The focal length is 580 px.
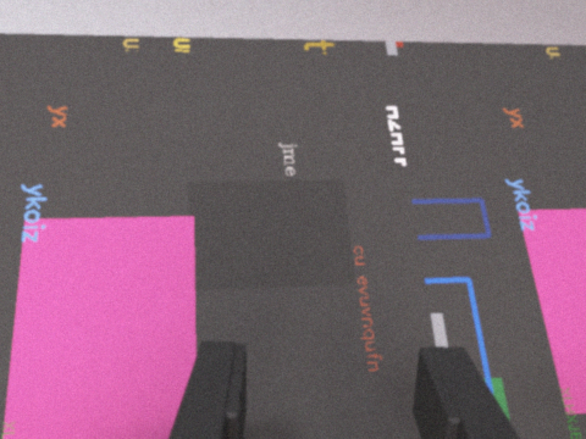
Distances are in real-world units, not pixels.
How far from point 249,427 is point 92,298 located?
0.07 m

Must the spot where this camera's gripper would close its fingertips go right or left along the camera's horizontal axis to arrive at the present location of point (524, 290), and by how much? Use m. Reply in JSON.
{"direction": "right", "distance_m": 0.079}

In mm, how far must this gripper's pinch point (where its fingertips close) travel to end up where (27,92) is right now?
175

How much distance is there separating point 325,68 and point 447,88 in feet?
0.17

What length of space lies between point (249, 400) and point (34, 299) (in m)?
0.08

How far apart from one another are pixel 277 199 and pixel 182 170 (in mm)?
38

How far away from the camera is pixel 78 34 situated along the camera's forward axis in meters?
0.23

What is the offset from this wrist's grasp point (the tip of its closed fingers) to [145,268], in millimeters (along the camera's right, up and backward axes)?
(-59, 13, -91)

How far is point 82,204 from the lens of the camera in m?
0.21

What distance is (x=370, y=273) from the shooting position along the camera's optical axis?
0.698 ft

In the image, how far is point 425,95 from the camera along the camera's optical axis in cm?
24.6

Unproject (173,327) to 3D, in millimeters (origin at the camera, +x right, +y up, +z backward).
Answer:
(-40, -37, -196)

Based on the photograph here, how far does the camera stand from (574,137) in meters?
0.25

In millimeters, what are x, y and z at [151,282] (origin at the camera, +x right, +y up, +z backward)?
(-49, -22, -200)

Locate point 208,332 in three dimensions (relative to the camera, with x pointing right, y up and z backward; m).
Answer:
(-0.029, -0.038, -0.197)

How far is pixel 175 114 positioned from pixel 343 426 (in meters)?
0.13

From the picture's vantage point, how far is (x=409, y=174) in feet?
0.76

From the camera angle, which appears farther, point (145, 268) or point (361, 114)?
point (361, 114)

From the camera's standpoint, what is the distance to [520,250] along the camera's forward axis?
8.86 inches

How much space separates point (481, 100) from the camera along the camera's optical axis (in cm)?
24.9

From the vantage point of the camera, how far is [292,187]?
0.22 metres

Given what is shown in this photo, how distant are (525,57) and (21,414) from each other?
0.24 metres
